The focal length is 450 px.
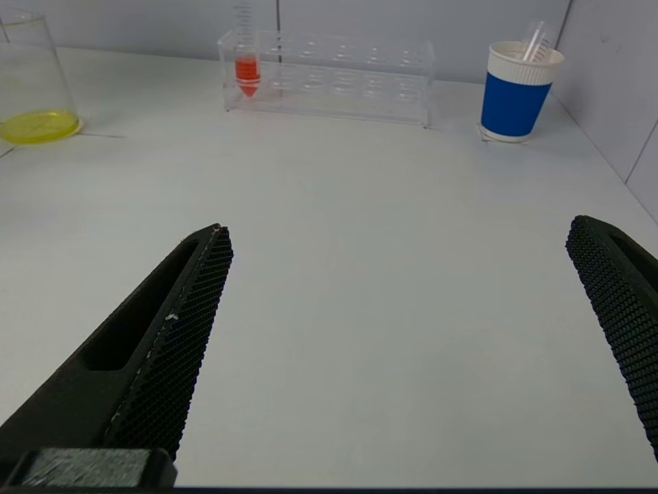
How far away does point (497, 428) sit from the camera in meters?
0.22

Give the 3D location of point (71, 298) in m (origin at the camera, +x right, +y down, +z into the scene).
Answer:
(-0.160, 0.032, 0.291)

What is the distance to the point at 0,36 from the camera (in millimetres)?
389

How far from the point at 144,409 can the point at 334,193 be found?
0.33 m

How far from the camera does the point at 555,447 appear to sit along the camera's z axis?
0.21 metres

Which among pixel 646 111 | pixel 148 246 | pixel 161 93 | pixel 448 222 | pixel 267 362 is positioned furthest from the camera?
pixel 161 93

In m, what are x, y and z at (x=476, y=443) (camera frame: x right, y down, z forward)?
(0.073, 0.098, 0.216)

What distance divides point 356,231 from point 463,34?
0.43 meters

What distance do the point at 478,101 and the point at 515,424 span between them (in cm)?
47.6

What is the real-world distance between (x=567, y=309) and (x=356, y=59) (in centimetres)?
50.1

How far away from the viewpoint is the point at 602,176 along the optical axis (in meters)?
0.44

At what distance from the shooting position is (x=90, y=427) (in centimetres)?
7.0

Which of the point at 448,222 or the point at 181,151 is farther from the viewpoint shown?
the point at 181,151

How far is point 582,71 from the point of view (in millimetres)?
537

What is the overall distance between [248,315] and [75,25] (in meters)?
0.62

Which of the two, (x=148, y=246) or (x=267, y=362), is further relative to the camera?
(x=148, y=246)

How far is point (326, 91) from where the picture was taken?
57.1 cm

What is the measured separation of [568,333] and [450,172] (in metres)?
0.21

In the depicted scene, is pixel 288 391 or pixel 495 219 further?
pixel 495 219

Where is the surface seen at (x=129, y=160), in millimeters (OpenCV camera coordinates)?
(-184, -80, 429)

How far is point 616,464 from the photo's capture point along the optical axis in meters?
0.21

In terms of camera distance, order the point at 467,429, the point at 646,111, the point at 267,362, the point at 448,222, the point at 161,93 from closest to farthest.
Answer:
the point at 467,429 < the point at 267,362 < the point at 448,222 < the point at 646,111 < the point at 161,93

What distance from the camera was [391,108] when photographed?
0.54 m
